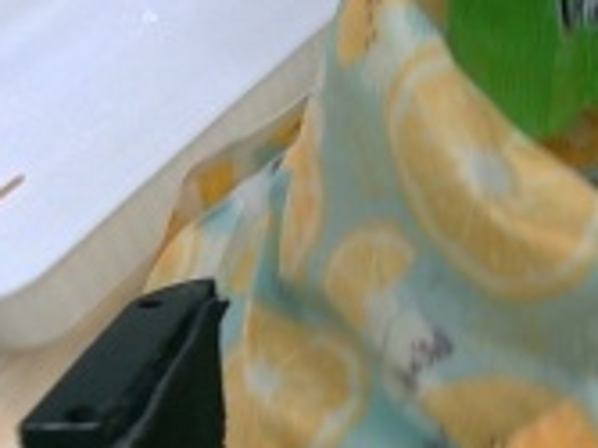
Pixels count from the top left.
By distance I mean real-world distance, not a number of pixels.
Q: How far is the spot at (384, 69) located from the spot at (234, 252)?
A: ~8.2 cm
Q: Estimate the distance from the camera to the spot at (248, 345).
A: ~19.9 cm
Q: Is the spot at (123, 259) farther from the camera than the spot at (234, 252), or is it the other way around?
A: the spot at (123, 259)
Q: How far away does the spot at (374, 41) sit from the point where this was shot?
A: ~16.9 cm
